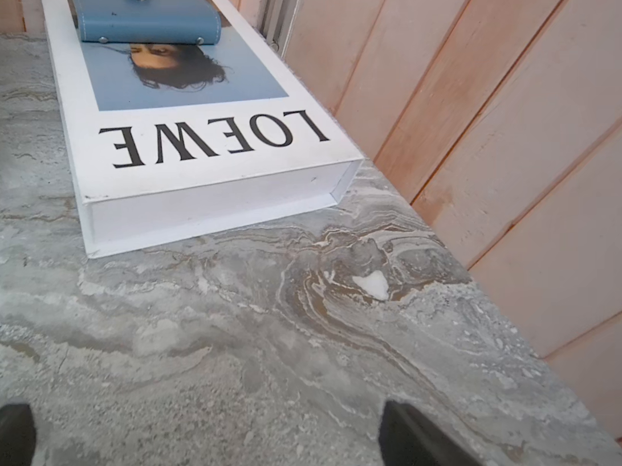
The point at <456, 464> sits 8.5 centimeters from the camera.
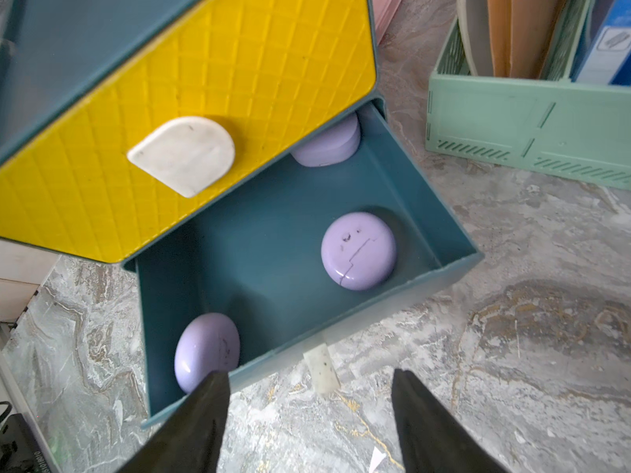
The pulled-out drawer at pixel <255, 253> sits 21.3 centimeters from the camera.
